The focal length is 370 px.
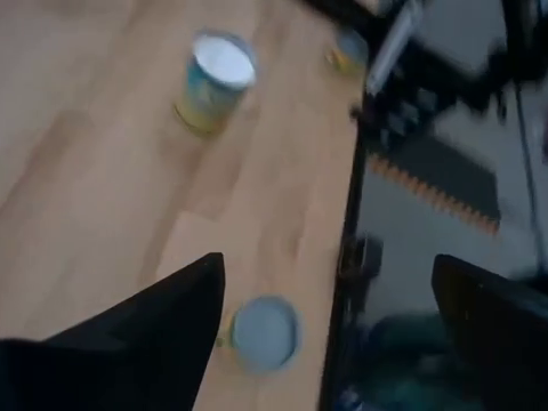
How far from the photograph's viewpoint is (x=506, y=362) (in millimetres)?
72

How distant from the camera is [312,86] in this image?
0.56 meters

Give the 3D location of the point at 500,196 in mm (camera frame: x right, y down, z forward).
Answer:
(1411, -54, 2193)

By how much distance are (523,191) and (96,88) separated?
2.68m

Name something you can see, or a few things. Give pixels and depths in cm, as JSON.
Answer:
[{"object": "white-topped can", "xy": [212, 91], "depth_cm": 37.7}, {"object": "grey-topped can", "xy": [265, 335], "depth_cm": 37.8}]

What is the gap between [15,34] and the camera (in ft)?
1.29

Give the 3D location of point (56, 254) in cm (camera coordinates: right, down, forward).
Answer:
(-19.1, 4.3, 33.7)

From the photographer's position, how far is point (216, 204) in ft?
1.38

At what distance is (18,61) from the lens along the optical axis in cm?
38.6

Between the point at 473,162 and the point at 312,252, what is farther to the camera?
the point at 473,162

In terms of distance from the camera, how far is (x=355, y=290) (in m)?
0.45

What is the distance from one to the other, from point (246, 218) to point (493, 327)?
0.36m

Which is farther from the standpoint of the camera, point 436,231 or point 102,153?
point 436,231

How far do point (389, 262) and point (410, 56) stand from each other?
1.14 metres

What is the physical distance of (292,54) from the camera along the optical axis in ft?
1.87

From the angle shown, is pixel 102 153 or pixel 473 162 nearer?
pixel 102 153

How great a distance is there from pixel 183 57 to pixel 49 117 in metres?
0.18

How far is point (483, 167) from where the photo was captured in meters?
2.24
